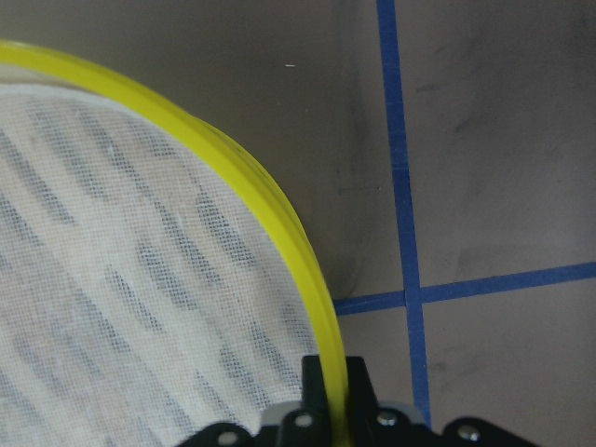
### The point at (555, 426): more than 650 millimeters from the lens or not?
No.

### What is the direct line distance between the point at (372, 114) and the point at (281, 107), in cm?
5.1 centimeters.

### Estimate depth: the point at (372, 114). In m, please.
0.244 meters.

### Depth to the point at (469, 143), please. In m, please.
0.251 meters.

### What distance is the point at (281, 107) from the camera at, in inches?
9.5 inches.

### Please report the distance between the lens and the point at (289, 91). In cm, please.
23.9 centimeters.

